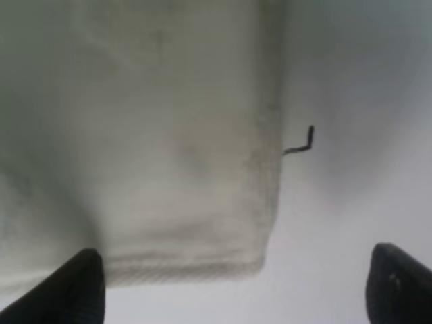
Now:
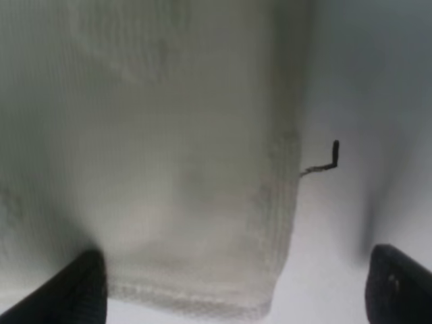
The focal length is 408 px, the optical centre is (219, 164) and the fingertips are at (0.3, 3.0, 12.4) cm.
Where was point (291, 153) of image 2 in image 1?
[276, 123]
